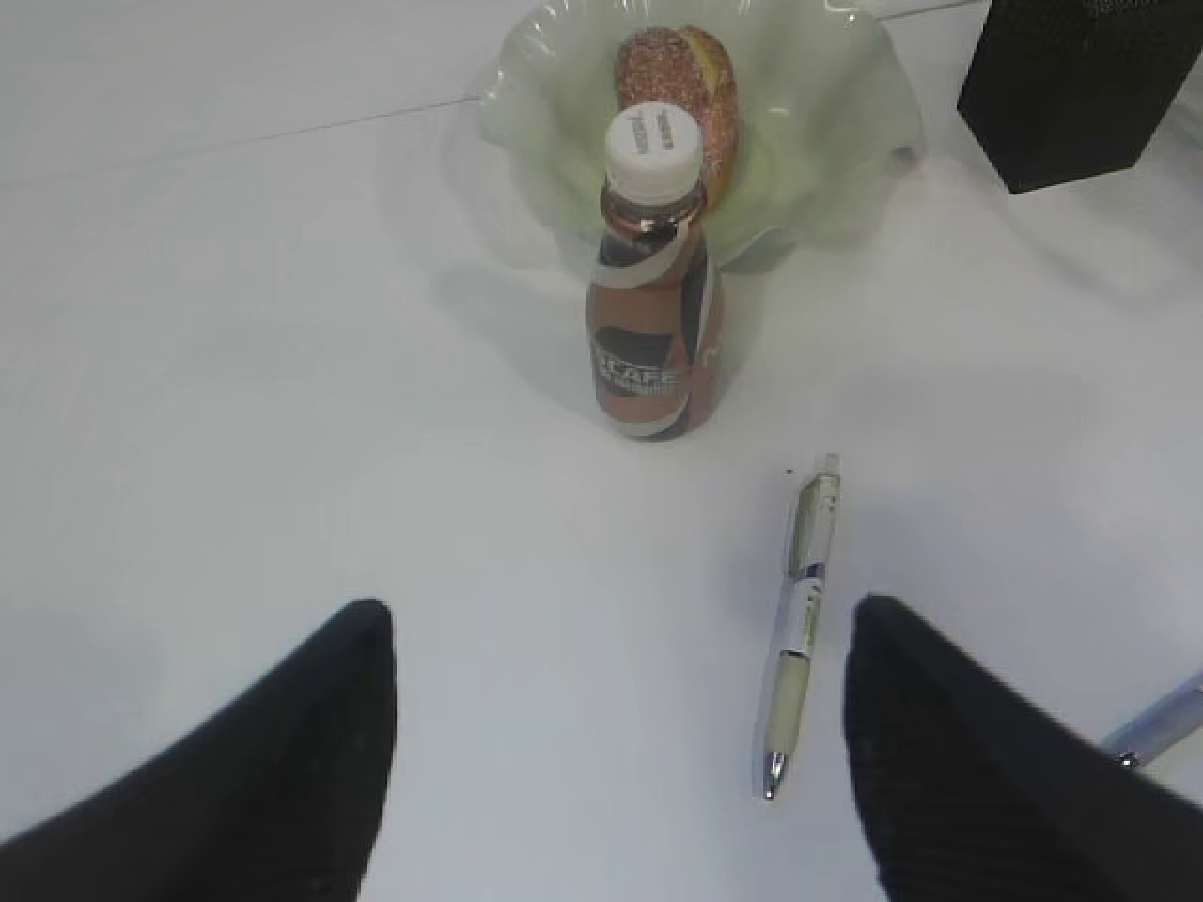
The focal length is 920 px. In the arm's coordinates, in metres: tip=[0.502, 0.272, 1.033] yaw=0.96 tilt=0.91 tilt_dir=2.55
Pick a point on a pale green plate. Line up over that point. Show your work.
Pale green plate: pixel (829, 111)
Where the gripper would land: (626, 866)
Gap right in the picture ≈ 0.112 m
Gap up in the picture ≈ 0.364 m
Picture right, in the arm's axes = (cos(yaw), sin(yaw)) = (cos(0.96), sin(0.96)) = (0.574, 0.819)
Picture up, in the arm's axes = (-sin(yaw), cos(yaw)) = (-0.819, 0.574)
Move = gap right × picture right + gap up × picture up = 0.112 × (0.574, 0.819) + 0.364 × (-0.819, 0.574) = (-0.234, 0.301) m
New position = tip + move = (0.502, 0.272) + (-0.234, 0.301) = (0.268, 0.573) m
Distance to move = √((-0.234)² + 0.301²) = 0.381 m
Lined up already (within 0.02 m)? 0.381 ≥ 0.02, so no
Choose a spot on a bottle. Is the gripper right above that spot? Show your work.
Bottle: pixel (653, 314)
Where the gripper would land: (626, 866)
Gap right in the picture ≈ 0.013 m
Gap up in the picture ≈ 0.177 m
Picture right, in the arm's axes = (cos(yaw), sin(yaw)) = (cos(0.96), sin(0.96)) = (0.574, 0.819)
Picture up, in the arm's axes = (-sin(yaw), cos(yaw)) = (-0.819, 0.574)
Move = gap right × picture right + gap up × picture up = 0.013 × (0.574, 0.819) + 0.177 × (-0.819, 0.574) = (-0.138, 0.112) m
New position = tip + move = (0.502, 0.272) + (-0.138, 0.112) = (0.364, 0.384) m
Distance to move = √((-0.138)² + 0.112²) = 0.178 m
Lined up (within 0.02 m)? 0.178 ≥ 0.02, so no
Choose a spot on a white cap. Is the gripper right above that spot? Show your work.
White cap: pixel (653, 139)
Where the gripper would land: (626, 866)
Gap right in the picture ≈ 0.011 m
Gap up in the picture ≈ 0.196 m
Picture right, in the arm's axes = (cos(yaw), sin(yaw)) = (cos(0.96), sin(0.96)) = (0.574, 0.819)
Picture up, in the arm's axes = (-sin(yaw), cos(yaw)) = (-0.819, 0.574)
Move = gap right × picture right + gap up × picture up = 0.011 × (0.574, 0.819) + 0.196 × (-0.819, 0.574) = (-0.154, 0.122) m
New position = tip + move = (0.502, 0.272) + (-0.154, 0.122) = (0.348, 0.394) m
Distance to move = √((-0.154)² + 0.122²) = 0.196 m
Lined up (within 0.02 m)? 0.196 ≥ 0.02, so no
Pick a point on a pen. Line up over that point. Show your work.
Pen: pixel (812, 527)
Where the gripper would land: (626, 866)
Gap right in the picture ≈ 0.081 m
Gap up in the picture ≈ 0.129 m
Picture right, in the arm's axes = (cos(yaw), sin(yaw)) = (cos(0.96), sin(0.96)) = (0.574, 0.819)
Picture up, in the arm's axes = (-sin(yaw), cos(yaw)) = (-0.819, 0.574)
Move = gap right × picture right + gap up × picture up = 0.081 × (0.574, 0.819) + 0.129 × (-0.819, 0.574) = (-0.059, 0.140) m
New position = tip + move = (0.502, 0.272) + (-0.059, 0.140) = (0.443, 0.412) m
Distance to move = √((-0.059)² + 0.140²) = 0.152 m
Lined up already (within 0.02 m)? 0.152 ≥ 0.02, so no
